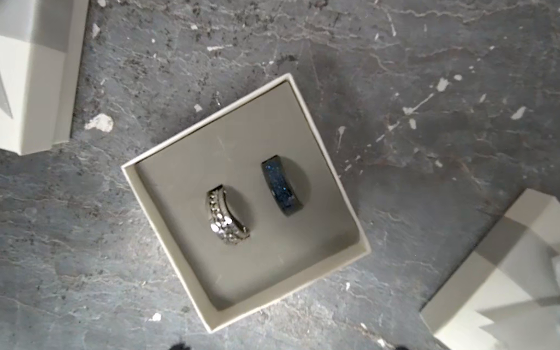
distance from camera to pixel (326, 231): 176 mm
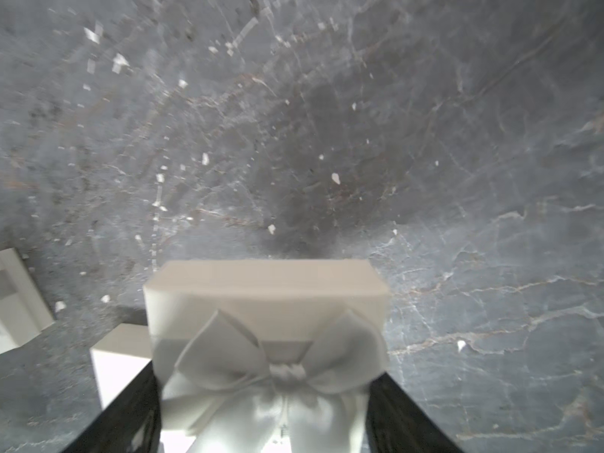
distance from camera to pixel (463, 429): 193 mm
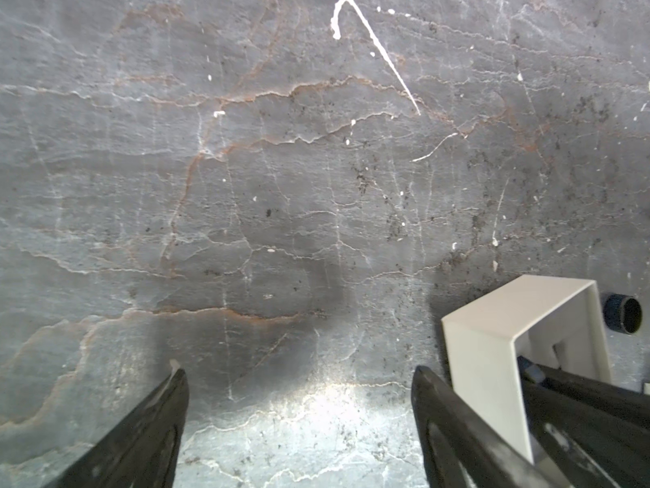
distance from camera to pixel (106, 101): 98 mm
